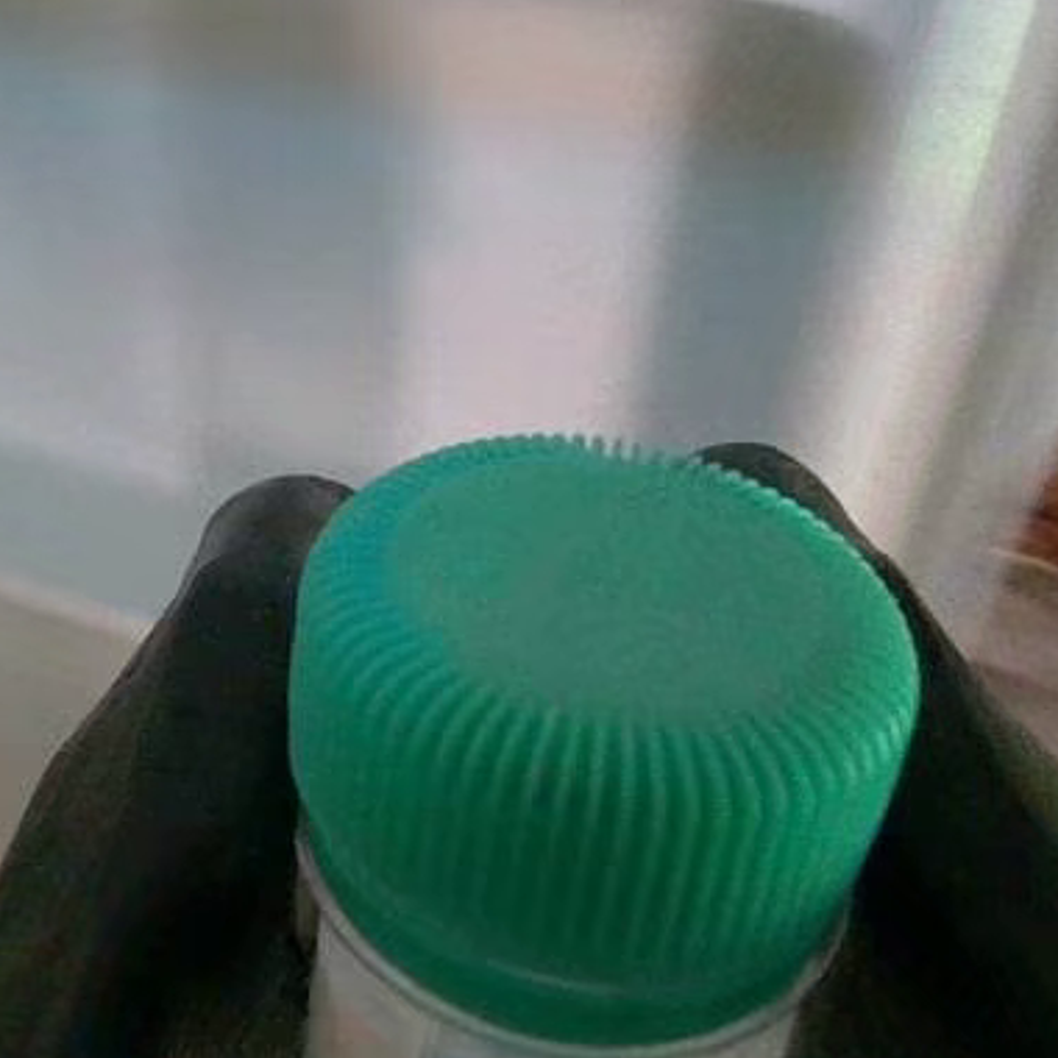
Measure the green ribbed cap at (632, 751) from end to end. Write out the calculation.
Real size ≈ 3.2 cm
Edges: (293, 691), (885, 796)
Size in pixels = √((885 − 293)² + (796 − 691)²) = 601 px
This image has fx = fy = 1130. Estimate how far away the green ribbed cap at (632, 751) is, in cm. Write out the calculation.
Distance = focal length × real size / size in pixels = 1130 × 3.2 / 601 = 6.0 cm
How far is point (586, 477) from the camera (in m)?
0.070
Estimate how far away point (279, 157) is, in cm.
30.9
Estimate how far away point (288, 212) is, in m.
0.318
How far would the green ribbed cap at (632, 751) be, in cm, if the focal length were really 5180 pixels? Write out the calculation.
Distance = focal length × real size / size in pixels = 5180 × 3.2 / 601 = 27.6 cm
